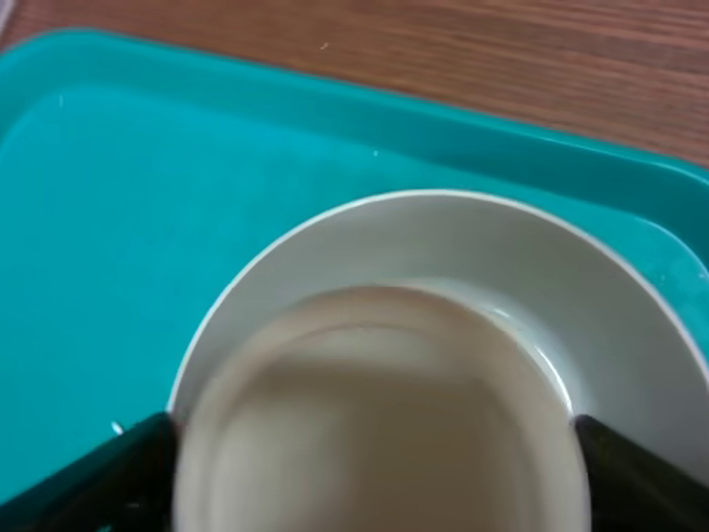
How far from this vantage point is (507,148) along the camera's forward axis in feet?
0.503

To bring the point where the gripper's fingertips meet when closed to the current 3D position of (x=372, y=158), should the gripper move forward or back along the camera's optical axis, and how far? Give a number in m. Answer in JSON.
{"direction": "forward", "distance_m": 0.075}

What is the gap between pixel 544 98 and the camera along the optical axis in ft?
0.561

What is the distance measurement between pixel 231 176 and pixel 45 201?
77mm

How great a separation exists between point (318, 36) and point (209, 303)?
4.54 inches

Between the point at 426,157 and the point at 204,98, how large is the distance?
8.8cm

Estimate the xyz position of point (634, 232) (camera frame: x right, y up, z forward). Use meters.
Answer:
(0.089, 0.011, 0.148)

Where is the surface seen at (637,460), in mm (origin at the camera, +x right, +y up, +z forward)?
(43, -30, 71)

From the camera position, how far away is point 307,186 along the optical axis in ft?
0.563

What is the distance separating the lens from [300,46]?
0.194 meters

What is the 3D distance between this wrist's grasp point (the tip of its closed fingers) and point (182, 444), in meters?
0.035

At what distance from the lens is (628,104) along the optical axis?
0.165 metres

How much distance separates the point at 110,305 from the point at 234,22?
0.126 meters

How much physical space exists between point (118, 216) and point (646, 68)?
0.659 ft

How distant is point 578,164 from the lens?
147 mm

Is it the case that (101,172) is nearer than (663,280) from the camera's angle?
No

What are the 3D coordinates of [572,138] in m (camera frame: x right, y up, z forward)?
(0.068, 0.040, 0.146)

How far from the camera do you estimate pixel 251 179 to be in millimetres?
176

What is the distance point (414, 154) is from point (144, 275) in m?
0.106

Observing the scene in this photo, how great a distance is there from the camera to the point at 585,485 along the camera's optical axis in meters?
0.082

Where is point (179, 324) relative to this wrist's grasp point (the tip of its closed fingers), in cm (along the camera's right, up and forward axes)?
(-6.3, 1.4, 7.2)

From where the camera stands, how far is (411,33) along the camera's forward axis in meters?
0.187

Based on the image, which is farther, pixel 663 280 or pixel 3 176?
pixel 3 176

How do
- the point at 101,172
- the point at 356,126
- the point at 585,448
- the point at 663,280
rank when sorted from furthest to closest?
the point at 101,172 > the point at 356,126 > the point at 663,280 > the point at 585,448

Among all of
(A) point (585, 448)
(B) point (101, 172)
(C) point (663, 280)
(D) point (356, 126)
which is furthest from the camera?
(B) point (101, 172)

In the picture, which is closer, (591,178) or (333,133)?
(591,178)

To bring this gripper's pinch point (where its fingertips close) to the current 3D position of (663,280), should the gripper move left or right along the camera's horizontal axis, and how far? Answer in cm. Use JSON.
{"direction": "right", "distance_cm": 9.2}
